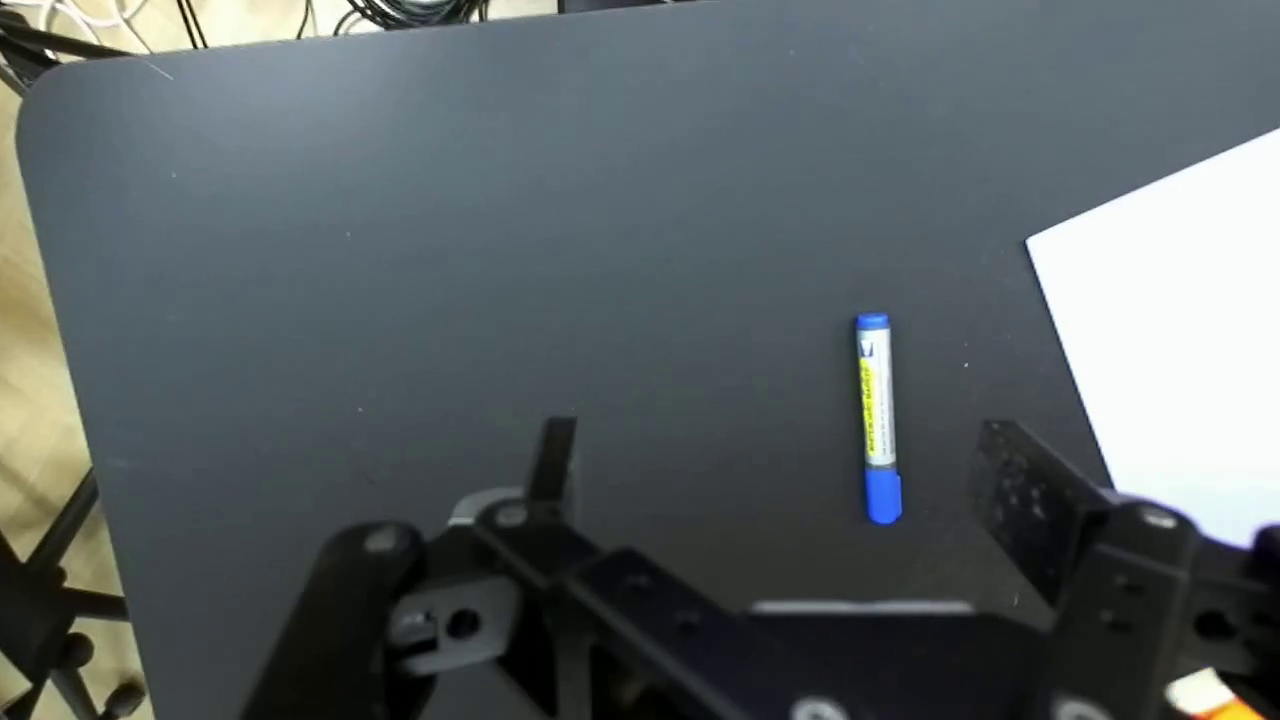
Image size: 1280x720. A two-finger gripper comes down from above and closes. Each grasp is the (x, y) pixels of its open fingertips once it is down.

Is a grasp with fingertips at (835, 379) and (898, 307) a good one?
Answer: Yes

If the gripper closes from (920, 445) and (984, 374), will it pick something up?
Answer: No

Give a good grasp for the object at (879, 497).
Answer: [[823, 419], [927, 388]]

